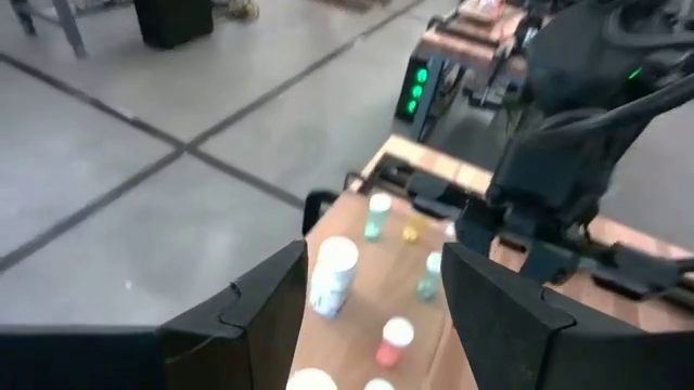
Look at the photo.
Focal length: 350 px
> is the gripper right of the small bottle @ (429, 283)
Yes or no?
No.
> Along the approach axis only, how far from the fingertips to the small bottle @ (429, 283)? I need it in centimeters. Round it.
25cm.
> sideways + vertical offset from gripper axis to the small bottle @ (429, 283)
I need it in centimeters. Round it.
Right: 8cm, then down: 17cm.
